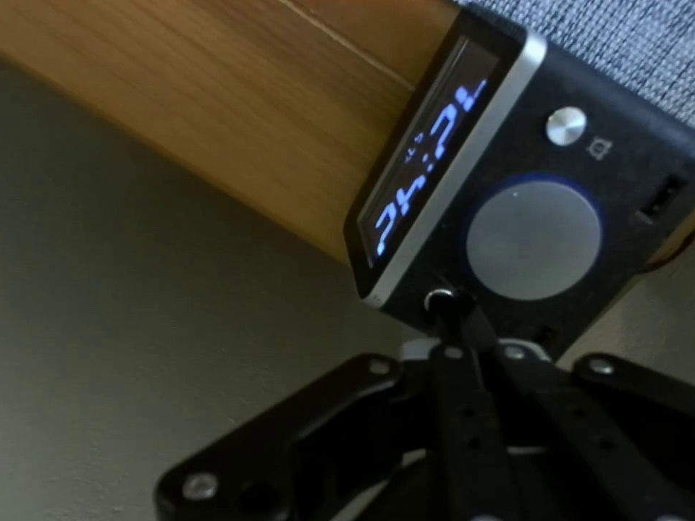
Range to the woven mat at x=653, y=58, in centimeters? 19.4 centimeters
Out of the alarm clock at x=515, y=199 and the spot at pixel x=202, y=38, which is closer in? the alarm clock at x=515, y=199
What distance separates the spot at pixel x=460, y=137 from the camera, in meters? 0.158 meters
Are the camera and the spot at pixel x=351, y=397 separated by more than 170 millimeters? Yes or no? no
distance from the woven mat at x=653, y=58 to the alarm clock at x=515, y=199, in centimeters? 9.4 centimeters
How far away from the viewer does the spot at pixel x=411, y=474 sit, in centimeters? 9.1 centimeters
